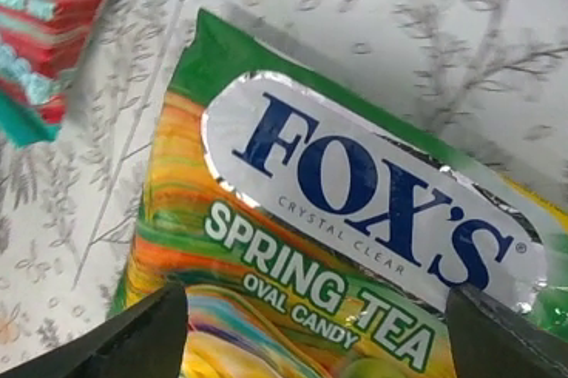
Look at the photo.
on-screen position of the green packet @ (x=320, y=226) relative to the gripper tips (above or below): above
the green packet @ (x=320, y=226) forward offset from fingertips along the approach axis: 1.7 centimetres
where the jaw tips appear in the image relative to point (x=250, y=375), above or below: above
